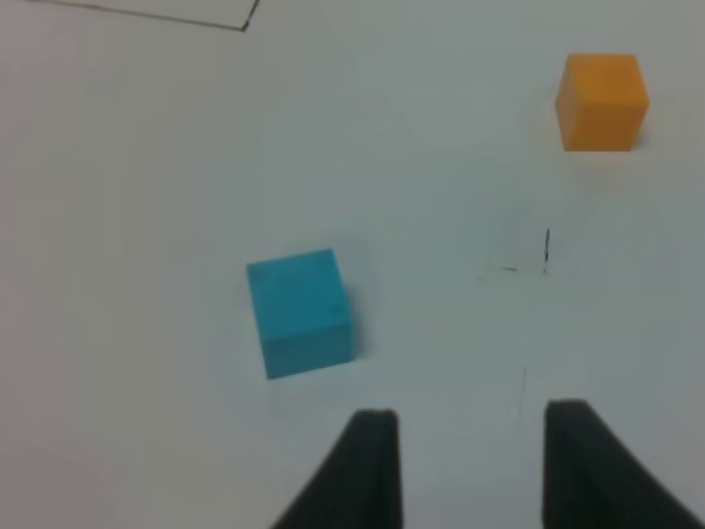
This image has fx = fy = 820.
**Question:** What distance lies between the blue cube @ (300, 311) and the tips of the gripper?
Options: 14 inches | 10 inches
**Answer:** 10 inches

**Question:** Work out how far the gripper fingertips are from the orange cube @ (602, 102).
Options: 10 inches | 4 inches | 14 inches | 7 inches
**Answer:** 14 inches

